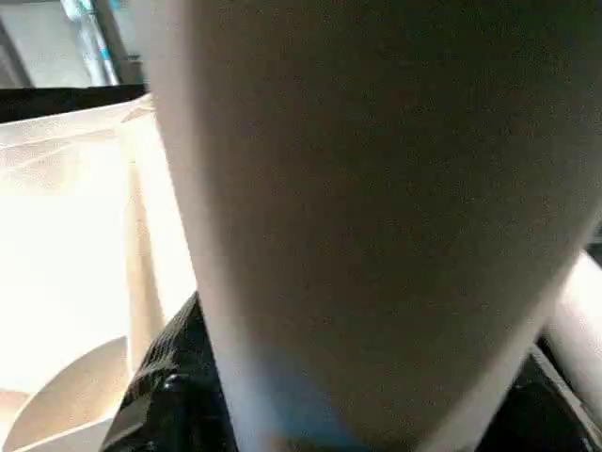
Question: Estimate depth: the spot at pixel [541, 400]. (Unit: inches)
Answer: 2 inches.

